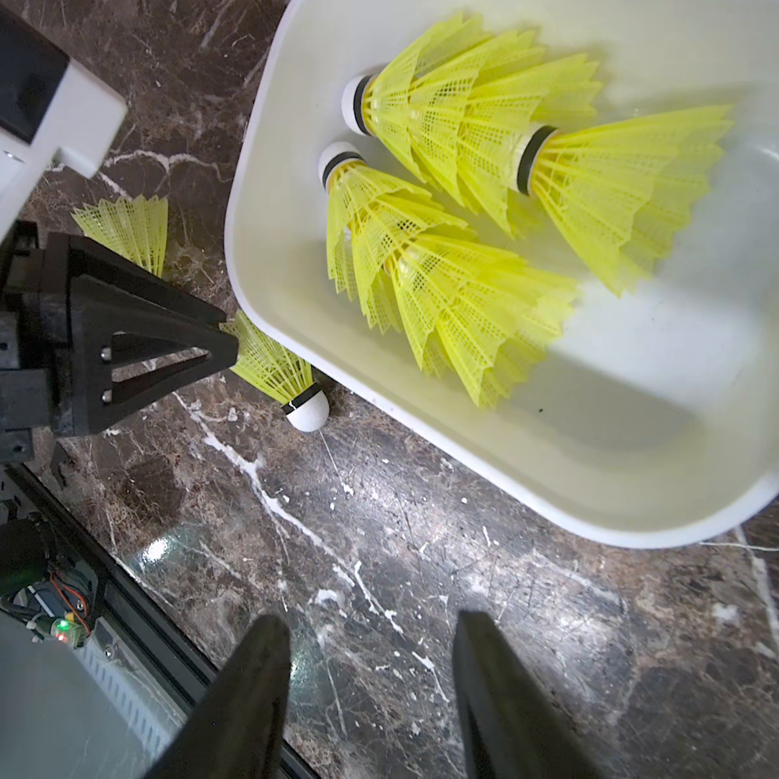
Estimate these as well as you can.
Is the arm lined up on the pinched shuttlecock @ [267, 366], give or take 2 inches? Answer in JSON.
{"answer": false}
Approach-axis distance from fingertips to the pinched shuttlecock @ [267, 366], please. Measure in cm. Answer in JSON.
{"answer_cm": 16.8}
